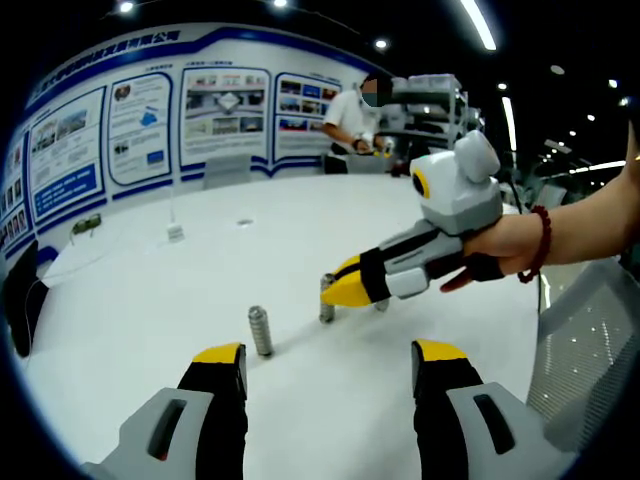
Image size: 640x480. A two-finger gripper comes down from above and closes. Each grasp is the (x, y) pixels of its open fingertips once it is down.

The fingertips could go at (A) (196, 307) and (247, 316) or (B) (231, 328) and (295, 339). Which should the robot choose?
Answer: B

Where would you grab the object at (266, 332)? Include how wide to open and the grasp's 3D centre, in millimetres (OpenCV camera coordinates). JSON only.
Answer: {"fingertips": [[241, 338], [282, 330]], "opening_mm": 37, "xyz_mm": [-55, 78, 167]}

